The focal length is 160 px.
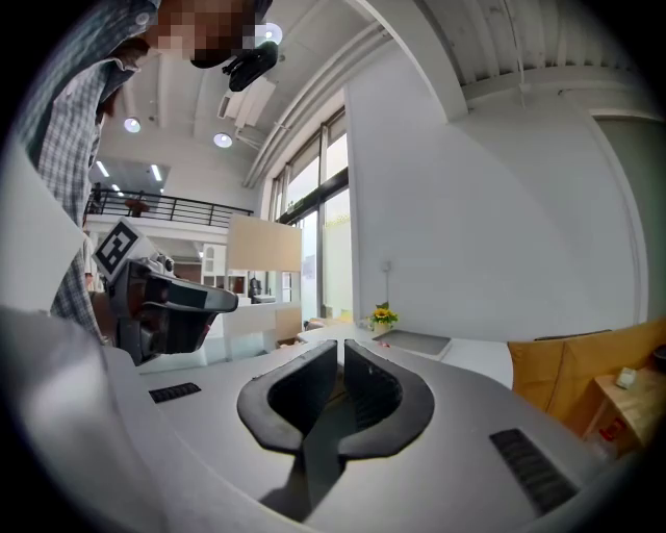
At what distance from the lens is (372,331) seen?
3.478 feet

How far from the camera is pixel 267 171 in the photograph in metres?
4.309

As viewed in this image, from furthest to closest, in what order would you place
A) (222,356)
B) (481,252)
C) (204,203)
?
1. (204,203)
2. (222,356)
3. (481,252)

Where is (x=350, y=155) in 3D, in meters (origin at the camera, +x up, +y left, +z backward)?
(1.321, -0.126, -1.673)

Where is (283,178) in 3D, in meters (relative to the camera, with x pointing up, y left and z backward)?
(2.487, 1.610, -4.045)

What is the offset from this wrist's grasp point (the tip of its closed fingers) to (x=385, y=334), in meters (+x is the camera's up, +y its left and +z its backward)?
(-0.378, -0.291, -0.800)

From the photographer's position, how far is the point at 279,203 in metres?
4.178

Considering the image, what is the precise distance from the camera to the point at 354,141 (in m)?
1.643

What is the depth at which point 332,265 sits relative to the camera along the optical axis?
2283mm

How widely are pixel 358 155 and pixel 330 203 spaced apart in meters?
0.993

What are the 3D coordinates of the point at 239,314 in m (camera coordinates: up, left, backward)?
(-0.584, 1.168, -1.616)

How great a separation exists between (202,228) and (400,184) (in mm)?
4935

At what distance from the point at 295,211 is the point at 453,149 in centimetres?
290.5

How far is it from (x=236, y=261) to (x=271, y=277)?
2.663 m

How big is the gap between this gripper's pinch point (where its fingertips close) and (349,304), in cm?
194.9

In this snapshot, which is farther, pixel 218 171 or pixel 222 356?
pixel 218 171

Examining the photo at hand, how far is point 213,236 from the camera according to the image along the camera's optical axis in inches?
147.81

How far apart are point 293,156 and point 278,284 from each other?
12.038 ft

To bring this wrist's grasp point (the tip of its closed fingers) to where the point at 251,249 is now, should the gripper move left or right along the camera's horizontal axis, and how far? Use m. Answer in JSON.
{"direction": "left", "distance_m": 1.039}

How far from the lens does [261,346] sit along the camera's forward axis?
2.218m

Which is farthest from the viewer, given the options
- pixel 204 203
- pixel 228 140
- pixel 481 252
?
pixel 204 203

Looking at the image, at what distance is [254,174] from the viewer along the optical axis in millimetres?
4536

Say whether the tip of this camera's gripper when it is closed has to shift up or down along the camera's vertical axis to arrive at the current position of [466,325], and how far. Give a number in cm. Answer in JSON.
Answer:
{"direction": "down", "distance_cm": 33.6}

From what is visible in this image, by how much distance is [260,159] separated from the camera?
13.238 feet

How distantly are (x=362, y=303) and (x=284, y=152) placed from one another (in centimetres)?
431.0

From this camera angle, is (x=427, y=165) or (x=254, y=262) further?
(x=254, y=262)

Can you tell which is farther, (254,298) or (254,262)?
(254,298)
